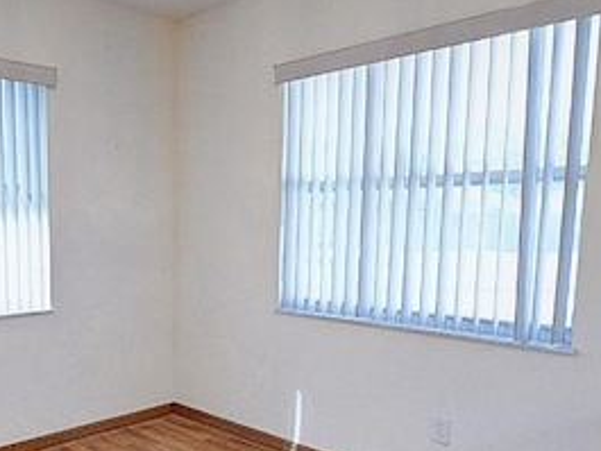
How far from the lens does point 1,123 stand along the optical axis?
2.98m

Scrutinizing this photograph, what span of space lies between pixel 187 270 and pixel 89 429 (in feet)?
3.93

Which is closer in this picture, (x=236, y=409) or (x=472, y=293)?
(x=472, y=293)

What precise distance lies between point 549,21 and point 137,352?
8.76ft

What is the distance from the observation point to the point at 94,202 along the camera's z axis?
11.3ft

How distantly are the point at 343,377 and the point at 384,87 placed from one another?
144 centimetres

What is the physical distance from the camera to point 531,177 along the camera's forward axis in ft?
9.11

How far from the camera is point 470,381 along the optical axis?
9.46 ft

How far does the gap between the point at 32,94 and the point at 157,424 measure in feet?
7.12

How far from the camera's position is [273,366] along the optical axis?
11.6 ft

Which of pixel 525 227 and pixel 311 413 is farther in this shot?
pixel 311 413

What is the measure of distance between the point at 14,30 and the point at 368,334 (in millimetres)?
2392

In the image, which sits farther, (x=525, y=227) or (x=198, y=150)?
(x=198, y=150)

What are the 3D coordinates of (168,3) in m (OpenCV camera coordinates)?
(-0.79, -1.29, 3.65)

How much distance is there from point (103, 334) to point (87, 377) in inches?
11.0

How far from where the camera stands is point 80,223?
11.1 feet

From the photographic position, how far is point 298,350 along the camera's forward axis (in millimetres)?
3427

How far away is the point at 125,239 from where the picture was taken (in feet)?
12.0

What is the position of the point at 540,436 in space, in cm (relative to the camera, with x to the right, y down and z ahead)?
(92, 87, 272)

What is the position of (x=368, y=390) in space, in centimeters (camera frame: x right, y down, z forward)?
(31, 84, 317)

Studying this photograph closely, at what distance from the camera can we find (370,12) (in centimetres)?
320
